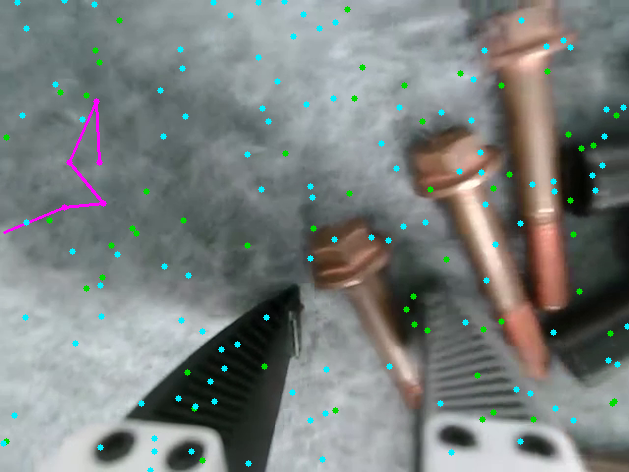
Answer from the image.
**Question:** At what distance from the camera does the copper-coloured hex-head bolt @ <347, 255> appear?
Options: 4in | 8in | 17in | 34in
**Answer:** 4in

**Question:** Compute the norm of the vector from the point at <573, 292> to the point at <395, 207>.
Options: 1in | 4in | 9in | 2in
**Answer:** 2in

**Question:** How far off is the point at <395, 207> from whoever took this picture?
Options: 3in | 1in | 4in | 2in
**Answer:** 4in

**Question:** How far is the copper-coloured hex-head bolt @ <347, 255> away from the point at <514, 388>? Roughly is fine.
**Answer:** 2in

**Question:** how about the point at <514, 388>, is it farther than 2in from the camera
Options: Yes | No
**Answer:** Yes

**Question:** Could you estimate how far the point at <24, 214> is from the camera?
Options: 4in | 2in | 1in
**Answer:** 4in

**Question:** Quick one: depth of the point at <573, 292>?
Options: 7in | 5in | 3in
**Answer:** 5in

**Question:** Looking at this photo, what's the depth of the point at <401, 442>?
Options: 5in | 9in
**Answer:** 5in

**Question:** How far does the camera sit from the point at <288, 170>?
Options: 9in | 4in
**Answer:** 4in

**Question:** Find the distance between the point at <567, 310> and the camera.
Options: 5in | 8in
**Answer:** 5in

